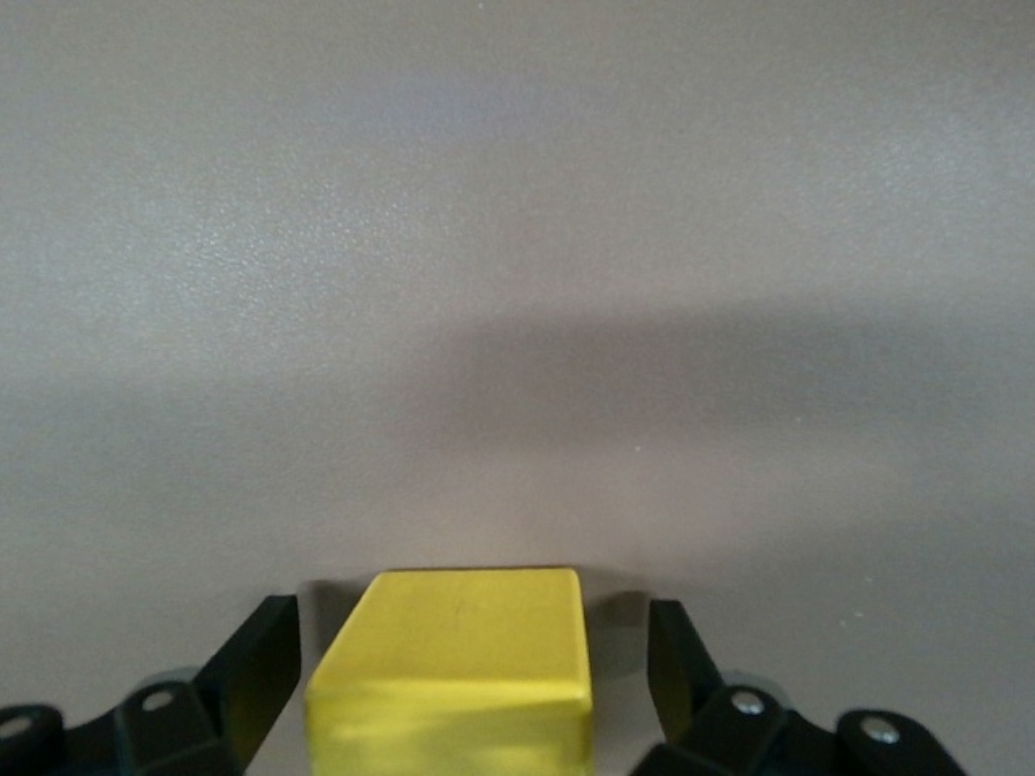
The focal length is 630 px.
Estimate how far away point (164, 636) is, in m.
0.157
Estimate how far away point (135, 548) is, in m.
0.154
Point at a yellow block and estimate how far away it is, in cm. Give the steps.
Location: (460, 670)
Edges: (314, 671), (589, 671)
Size in the image = 589 - 314 = 275 px
Real size: about 4.9 cm
Distance = focal length * real size / size in the image = 630 * 4.9 / 275 = 11.2 cm
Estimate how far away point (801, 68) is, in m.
0.133
